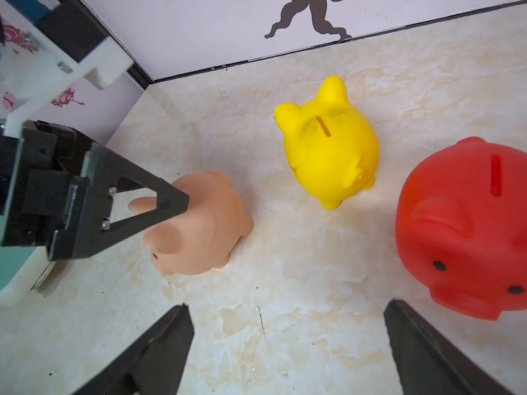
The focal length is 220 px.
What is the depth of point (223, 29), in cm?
54.0
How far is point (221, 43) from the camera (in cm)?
56.8
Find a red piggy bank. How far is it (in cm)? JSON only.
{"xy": [491, 244], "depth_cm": 13.0}
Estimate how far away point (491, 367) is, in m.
0.175
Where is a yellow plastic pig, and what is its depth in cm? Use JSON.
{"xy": [330, 140], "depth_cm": 21.2}
